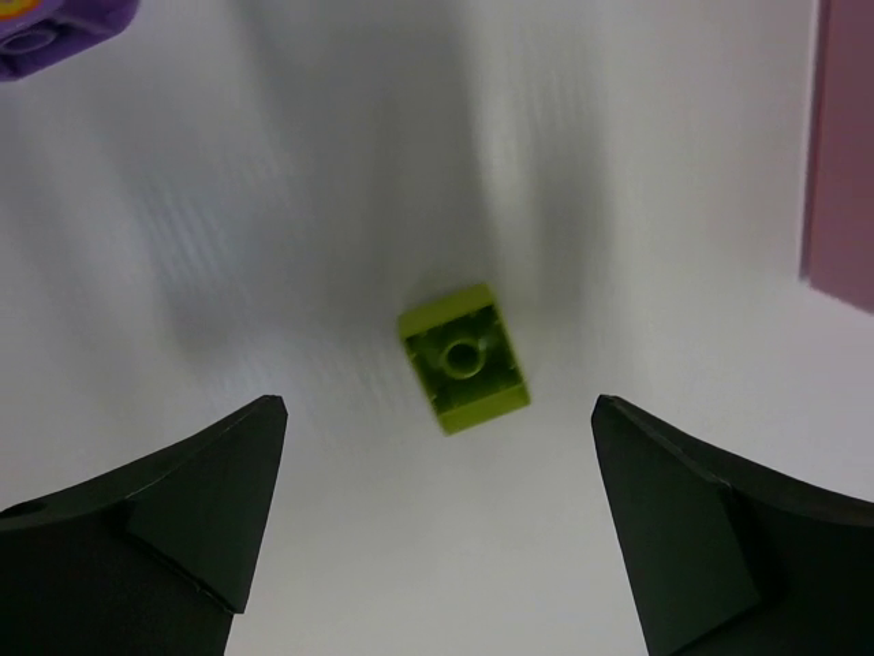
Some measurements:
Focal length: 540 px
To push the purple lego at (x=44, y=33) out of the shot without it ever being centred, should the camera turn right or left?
right
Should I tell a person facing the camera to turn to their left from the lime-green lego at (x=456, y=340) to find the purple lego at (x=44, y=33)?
no
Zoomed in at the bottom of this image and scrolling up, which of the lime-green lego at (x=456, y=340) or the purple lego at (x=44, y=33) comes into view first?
the lime-green lego
